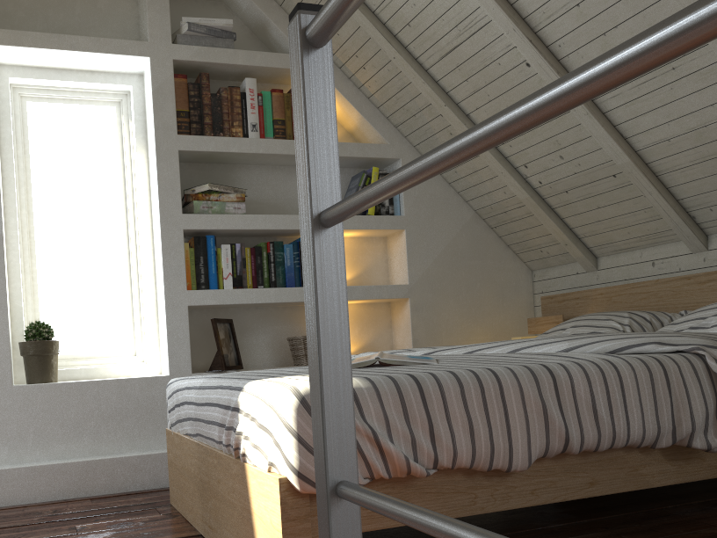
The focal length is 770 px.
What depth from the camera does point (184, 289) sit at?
3.23 metres

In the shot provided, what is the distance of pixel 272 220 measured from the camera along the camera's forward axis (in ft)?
11.2

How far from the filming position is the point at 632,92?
2.64m

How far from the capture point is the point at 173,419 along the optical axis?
100 inches

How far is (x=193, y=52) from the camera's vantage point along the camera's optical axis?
3372 mm

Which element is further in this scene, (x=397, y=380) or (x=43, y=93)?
(x=43, y=93)

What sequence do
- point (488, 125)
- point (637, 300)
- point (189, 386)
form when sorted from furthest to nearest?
point (637, 300), point (189, 386), point (488, 125)

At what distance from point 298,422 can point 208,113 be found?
226cm

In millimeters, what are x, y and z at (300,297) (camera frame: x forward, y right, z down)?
(3420, -259, 127)

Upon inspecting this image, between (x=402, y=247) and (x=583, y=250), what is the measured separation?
0.82 metres

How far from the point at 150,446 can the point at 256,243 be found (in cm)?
105

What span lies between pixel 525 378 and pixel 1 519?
6.32ft

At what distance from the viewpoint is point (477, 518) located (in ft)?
7.14

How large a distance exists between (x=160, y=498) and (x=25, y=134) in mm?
1679

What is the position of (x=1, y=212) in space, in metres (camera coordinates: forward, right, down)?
(2.99, -1.38, -0.22)

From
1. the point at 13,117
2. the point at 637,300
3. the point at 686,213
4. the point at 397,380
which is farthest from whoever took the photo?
the point at 13,117

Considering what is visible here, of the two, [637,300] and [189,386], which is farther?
[637,300]

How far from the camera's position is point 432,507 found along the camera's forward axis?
1.57 m

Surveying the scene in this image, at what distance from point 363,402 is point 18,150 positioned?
8.10 ft

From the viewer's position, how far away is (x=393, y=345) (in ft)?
12.4

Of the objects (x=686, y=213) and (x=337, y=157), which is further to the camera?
(x=686, y=213)

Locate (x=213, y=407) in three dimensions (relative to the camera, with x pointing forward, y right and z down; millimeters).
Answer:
(1951, -374, 355)

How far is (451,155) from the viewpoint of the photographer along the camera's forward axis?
0.50 m
